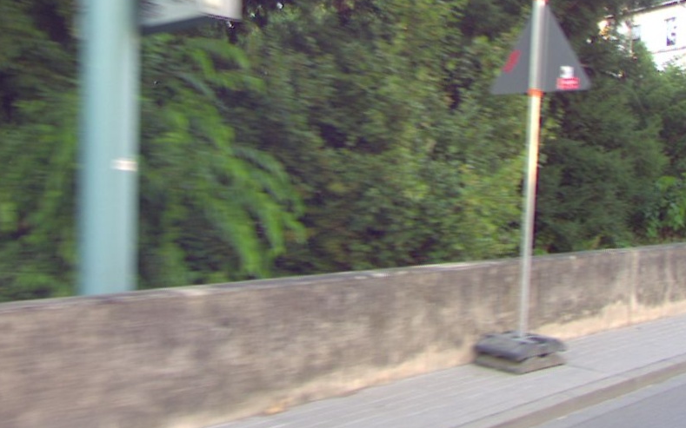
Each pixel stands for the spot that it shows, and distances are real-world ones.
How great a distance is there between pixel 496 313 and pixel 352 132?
2099mm

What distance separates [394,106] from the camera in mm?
8590

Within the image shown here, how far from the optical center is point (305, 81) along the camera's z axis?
341 inches

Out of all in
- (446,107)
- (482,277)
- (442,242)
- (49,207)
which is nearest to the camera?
(49,207)

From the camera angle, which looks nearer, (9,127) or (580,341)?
(9,127)

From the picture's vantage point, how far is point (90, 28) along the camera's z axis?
16.3ft

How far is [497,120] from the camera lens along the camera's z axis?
390 inches

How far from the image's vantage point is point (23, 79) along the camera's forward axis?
7.05 meters

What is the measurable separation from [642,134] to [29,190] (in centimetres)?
976

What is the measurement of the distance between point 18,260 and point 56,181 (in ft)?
2.80

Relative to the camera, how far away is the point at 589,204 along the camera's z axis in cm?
1264

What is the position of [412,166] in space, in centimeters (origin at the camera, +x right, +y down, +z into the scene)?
(60, -43, 826)

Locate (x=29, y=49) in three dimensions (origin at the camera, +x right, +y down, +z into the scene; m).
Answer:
(-2.79, -1.43, 7.37)

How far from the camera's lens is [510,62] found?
25.2 ft

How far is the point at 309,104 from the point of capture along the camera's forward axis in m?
8.89

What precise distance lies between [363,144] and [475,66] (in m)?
1.86

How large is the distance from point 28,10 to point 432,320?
4.17 meters

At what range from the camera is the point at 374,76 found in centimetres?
911

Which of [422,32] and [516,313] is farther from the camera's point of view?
[422,32]

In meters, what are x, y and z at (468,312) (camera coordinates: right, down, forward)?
(0.97, 0.77, 7.39)

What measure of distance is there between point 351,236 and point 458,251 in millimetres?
1114

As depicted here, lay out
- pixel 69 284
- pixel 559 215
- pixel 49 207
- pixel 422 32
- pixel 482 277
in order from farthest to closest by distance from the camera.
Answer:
pixel 559 215
pixel 422 32
pixel 482 277
pixel 49 207
pixel 69 284

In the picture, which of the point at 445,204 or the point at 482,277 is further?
the point at 445,204
